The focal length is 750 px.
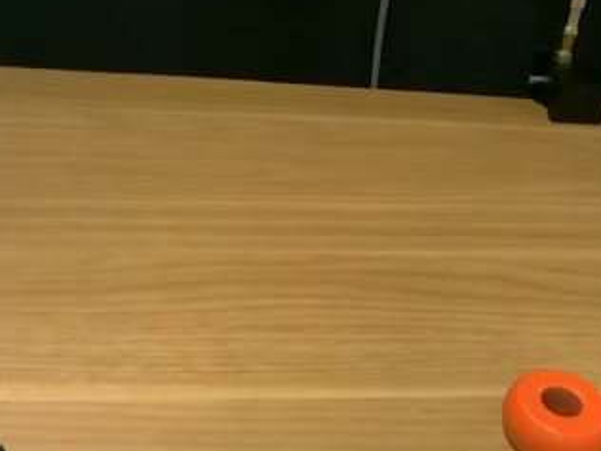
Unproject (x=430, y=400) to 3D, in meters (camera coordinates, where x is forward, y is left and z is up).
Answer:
(0.313, -0.056, -0.074)

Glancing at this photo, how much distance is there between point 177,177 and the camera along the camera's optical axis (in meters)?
0.462

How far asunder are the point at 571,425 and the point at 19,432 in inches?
8.21

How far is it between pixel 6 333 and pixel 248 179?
0.591ft

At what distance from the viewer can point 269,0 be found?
2.104 feet

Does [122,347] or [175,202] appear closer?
[122,347]

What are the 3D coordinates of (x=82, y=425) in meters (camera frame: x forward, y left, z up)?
(0.291, 0.083, -0.076)

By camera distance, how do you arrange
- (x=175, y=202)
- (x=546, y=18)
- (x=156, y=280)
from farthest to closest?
(x=546, y=18)
(x=175, y=202)
(x=156, y=280)

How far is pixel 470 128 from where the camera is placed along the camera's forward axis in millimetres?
562

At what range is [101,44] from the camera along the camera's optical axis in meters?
0.651

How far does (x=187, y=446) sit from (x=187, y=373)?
0.039 m

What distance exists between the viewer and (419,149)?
524 mm

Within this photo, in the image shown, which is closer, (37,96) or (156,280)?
(156,280)

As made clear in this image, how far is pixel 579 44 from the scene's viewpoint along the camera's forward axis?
0.702m

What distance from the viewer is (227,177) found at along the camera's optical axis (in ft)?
1.529

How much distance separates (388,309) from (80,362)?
0.471 ft

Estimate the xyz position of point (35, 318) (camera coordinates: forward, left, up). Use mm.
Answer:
(343, 118, -42)

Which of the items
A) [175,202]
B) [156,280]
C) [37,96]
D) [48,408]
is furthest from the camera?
[37,96]

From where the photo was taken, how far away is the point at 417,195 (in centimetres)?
46.5

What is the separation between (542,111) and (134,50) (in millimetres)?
354

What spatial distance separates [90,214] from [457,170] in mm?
239

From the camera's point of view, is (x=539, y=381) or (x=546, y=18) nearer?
(x=539, y=381)

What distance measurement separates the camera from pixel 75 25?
25.28 inches
